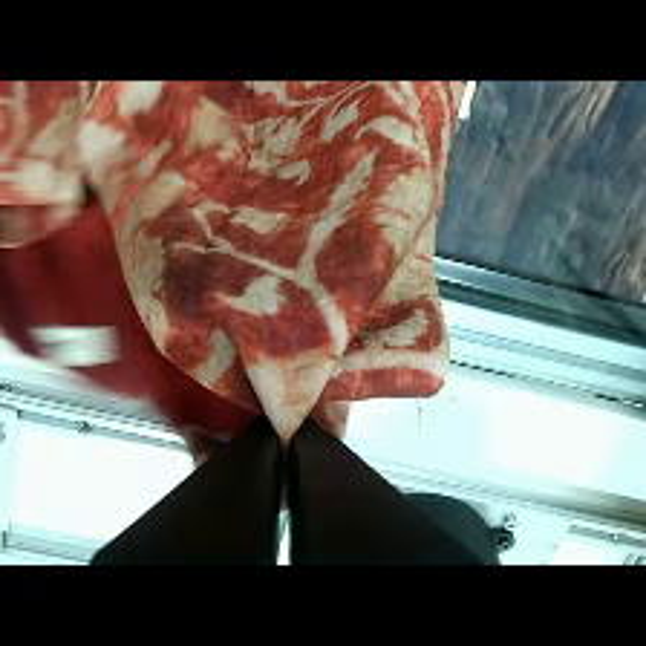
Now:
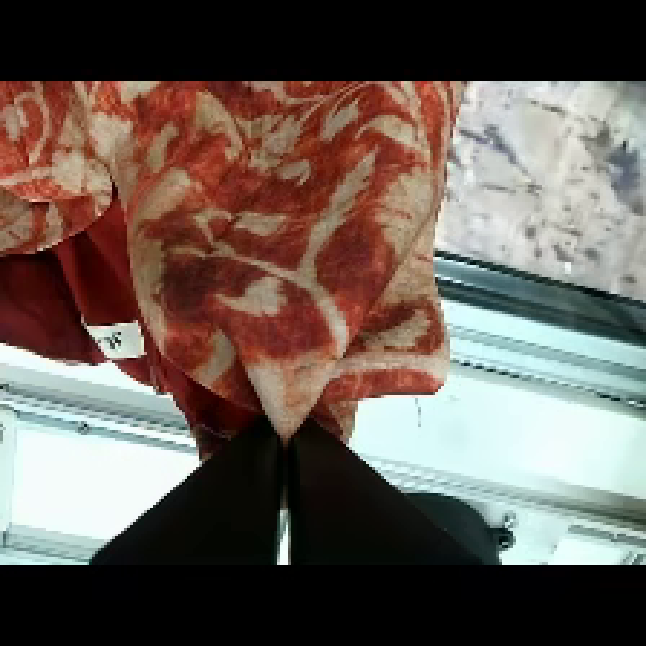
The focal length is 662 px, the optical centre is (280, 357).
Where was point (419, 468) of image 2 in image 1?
[417, 468]
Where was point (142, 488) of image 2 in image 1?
[143, 488]
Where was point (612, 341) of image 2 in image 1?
[609, 341]
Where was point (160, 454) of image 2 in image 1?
[162, 454]
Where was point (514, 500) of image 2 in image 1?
[511, 500]
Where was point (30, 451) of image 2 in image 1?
[32, 451]
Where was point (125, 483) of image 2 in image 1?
[126, 483]
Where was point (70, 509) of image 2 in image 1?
[72, 509]
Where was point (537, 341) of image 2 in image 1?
[533, 341]
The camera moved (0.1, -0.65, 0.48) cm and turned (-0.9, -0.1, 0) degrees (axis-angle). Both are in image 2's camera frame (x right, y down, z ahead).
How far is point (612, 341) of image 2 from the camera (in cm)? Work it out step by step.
Same point in image 1: (609, 341)
Lens distortion: small
Without the rotation = (609, 341) rotated by (0.9, 0.1, 0) degrees = (611, 331)
Disparity in y = 331 - 341 = -10 px
Pixels from centre = 331 - 357 = -26 px
Depth = (focal length * move down - pixels from centre * move ahead) / disparity = (662 * (-0.65) - (-26) * 0.48) / (-10) = (-430.3 - (-12.48)) / (-10) = -417.82 / (-10) = 41.8 cm
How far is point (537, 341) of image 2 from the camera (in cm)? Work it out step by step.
Same point in image 1: (533, 341)
Lens distortion: small
Without the rotation = (533, 341) rotated by (0.9, 0.1, 0) degrees = (534, 331)
Disparity in y = 331 - 341 = -10 px
Pixels from centre = 331 - 357 = -26 px
Depth = (focal length * move down - pixels from centre * move ahead) / disparity = (662 * (-0.65) - (-26) * 0.48) / (-10) = (-430.3 - (-12.48)) / (-10) = -417.82 / (-10) = 41.8 cm
